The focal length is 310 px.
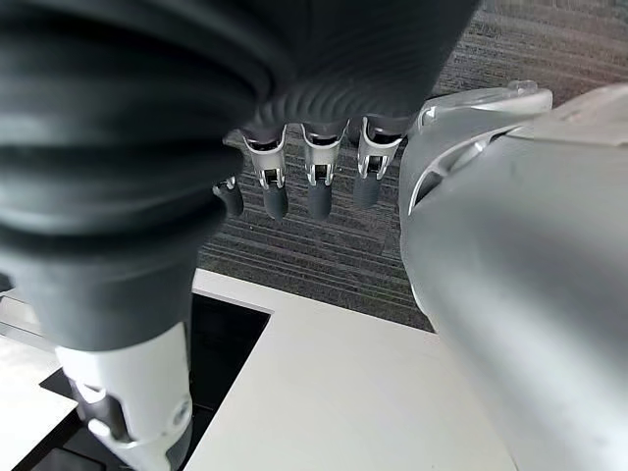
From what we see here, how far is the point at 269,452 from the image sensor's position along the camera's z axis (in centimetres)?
37.9

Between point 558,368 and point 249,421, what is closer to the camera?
point 558,368

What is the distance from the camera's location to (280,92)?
0.072 metres

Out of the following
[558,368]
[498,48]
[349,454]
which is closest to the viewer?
[558,368]

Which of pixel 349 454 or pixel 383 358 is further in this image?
pixel 383 358

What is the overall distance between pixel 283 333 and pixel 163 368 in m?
0.545

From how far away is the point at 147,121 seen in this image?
1.87 inches

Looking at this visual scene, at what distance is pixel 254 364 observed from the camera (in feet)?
1.663

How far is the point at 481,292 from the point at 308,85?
157 mm

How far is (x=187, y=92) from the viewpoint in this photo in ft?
0.163

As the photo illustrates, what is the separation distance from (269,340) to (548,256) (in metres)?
0.481

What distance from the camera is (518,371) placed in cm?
14.4

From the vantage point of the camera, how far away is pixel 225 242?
0.772m

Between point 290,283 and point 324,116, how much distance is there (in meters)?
0.693

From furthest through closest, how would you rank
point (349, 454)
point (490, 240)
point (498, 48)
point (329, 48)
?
1. point (498, 48)
2. point (349, 454)
3. point (490, 240)
4. point (329, 48)

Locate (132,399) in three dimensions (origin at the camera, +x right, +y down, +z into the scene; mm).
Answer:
(-41, 36, 75)

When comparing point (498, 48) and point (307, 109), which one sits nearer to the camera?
point (307, 109)

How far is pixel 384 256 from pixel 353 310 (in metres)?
0.155

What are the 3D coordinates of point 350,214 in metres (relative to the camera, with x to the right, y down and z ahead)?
(0.112, -0.082, 0.684)

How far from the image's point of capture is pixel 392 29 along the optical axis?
6.7cm

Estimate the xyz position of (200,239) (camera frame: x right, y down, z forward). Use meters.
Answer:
(-0.021, -0.002, 0.065)

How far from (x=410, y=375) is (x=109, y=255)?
595mm

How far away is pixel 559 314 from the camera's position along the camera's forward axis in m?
0.139
